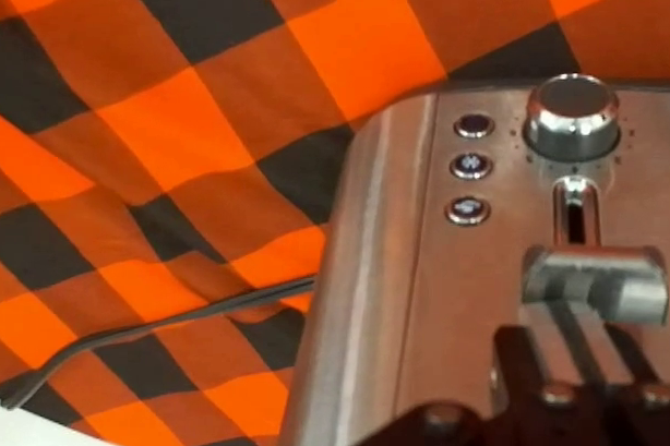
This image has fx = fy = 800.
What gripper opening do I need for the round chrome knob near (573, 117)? About 2.5 cm, judging by the image.
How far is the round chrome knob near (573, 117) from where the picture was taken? Its depth is about 21.9 cm.
